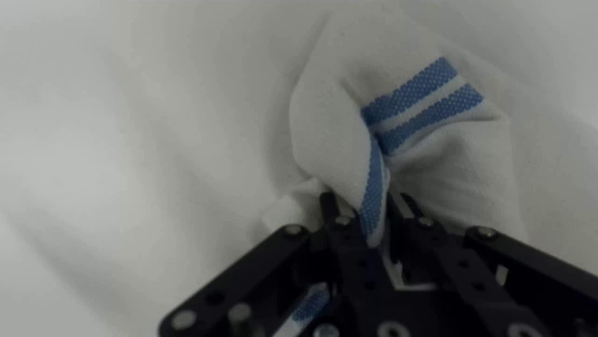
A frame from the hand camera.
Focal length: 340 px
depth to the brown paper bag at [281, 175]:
Brown paper bag not found
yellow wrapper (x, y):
Not in this picture
